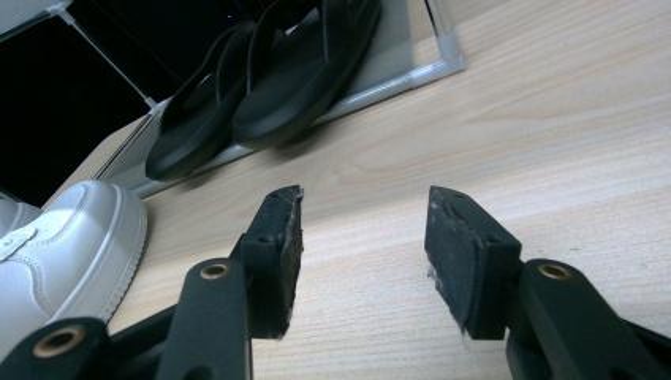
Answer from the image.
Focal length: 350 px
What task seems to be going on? Possibly tidying or storing footwear
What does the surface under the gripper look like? Light wood grain
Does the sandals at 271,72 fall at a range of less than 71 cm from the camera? yep
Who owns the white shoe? The photo can't show who owns it.
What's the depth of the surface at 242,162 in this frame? Depth: 29.0 cm.
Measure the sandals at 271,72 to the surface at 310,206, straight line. They're about 14.9 cm apart.
